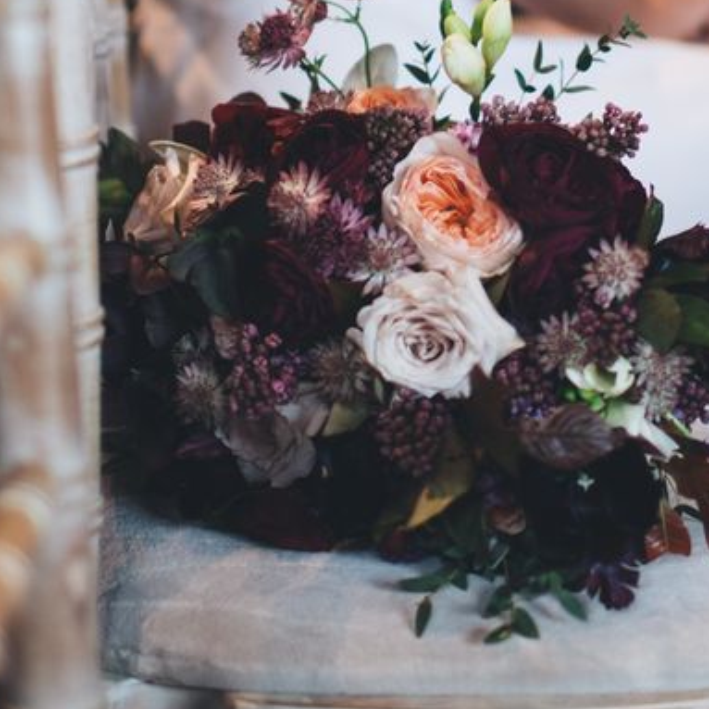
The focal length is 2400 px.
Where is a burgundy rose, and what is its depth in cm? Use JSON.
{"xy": [559, 182], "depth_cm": 122.5}
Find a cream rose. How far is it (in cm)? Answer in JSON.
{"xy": [434, 332], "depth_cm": 120.5}
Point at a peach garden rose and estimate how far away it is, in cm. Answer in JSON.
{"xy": [450, 208], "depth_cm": 123.7}
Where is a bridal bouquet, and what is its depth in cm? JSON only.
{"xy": [419, 319], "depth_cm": 120.7}
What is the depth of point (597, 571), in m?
1.215
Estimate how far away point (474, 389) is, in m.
1.217
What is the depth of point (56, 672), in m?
1.030
